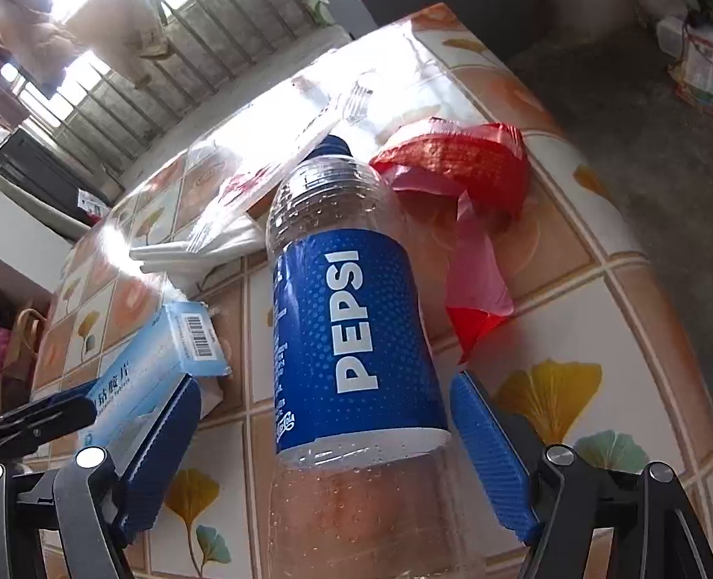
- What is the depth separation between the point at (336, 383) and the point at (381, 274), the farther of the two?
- 2.0 centimetres
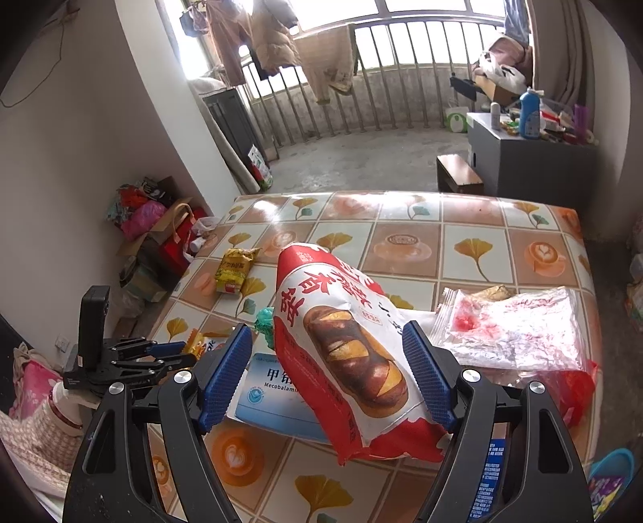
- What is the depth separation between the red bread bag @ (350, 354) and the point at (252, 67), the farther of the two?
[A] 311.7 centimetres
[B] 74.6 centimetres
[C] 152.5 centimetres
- [C] 152.5 centimetres
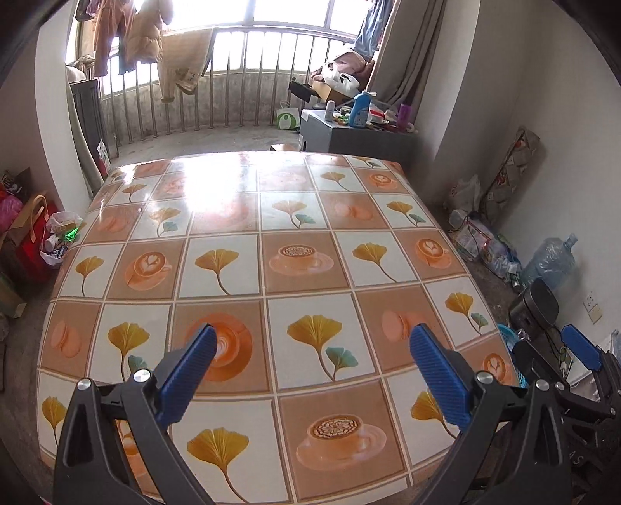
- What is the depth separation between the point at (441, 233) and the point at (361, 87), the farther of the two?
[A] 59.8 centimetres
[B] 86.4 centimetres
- [B] 86.4 centimetres
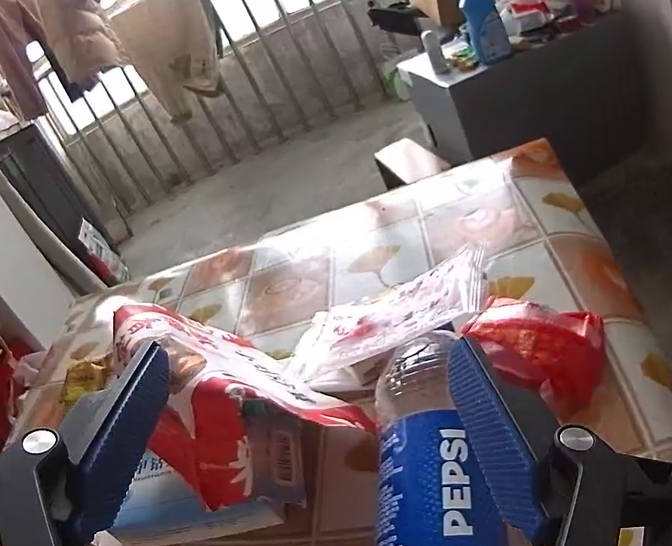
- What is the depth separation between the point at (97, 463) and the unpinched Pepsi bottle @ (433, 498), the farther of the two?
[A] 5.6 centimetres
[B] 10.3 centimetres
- [B] 10.3 centimetres
